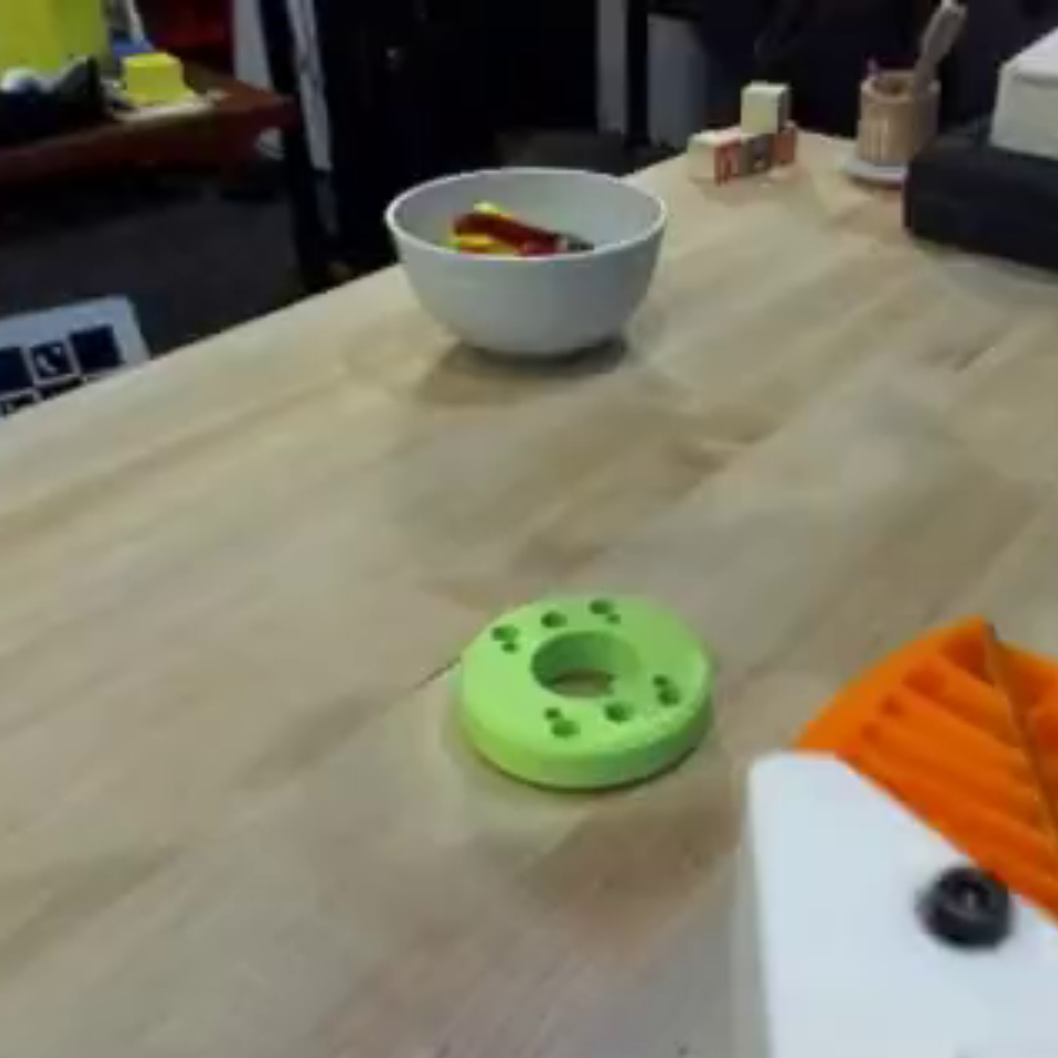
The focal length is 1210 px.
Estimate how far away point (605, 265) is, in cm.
61.7
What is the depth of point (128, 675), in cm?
44.9
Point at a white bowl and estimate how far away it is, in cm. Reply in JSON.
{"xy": [525, 305], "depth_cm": 62.1}
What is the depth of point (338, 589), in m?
0.497
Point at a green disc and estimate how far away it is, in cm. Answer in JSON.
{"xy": [585, 679], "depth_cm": 44.6}
